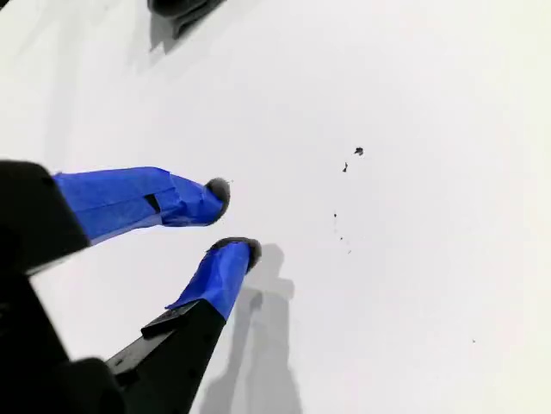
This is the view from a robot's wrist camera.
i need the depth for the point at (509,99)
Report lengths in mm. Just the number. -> 128
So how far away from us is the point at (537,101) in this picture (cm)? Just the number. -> 12
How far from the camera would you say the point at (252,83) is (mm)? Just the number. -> 207
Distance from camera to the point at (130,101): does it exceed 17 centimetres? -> Yep
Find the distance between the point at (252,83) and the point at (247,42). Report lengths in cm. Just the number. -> 3
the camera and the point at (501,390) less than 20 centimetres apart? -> Yep
